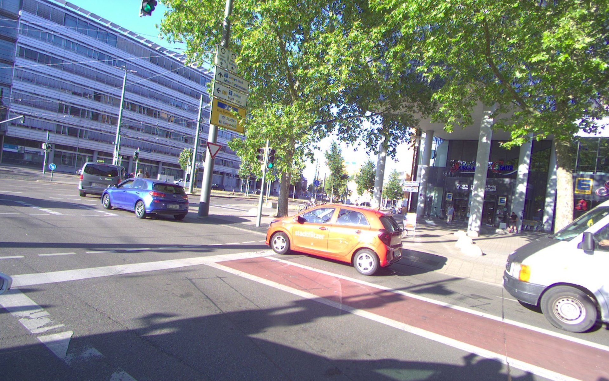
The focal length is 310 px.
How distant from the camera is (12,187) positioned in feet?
52.7

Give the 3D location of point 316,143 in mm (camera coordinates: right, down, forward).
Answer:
(524, -2725, 15834)

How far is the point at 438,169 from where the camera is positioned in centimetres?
3878

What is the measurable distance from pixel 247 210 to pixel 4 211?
13398 millimetres

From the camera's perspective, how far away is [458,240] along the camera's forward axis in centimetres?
1739

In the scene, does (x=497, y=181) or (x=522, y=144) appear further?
(x=497, y=181)

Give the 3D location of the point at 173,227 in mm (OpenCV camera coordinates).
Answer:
(-4468, 920, 10544)

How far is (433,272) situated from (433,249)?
4.14 m

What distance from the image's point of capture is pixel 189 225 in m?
11.6

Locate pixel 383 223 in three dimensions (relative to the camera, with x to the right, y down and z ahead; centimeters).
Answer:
(176, 54, 714)

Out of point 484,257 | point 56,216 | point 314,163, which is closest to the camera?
point 56,216

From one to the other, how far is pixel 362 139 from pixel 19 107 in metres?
54.7

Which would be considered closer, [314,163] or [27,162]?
[314,163]

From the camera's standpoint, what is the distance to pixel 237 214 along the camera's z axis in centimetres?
1757

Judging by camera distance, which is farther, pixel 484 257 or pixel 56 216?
pixel 484 257

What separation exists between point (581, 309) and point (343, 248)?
4.25 metres

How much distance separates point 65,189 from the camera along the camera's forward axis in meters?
19.5

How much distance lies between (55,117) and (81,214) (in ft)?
170

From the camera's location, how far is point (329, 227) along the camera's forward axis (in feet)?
25.0

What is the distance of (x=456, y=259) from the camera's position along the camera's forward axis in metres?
10.1

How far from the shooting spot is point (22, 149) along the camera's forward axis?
1913 inches

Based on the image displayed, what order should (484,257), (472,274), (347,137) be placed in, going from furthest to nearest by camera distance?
(347,137) → (484,257) → (472,274)

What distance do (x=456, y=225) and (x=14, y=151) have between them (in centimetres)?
6241
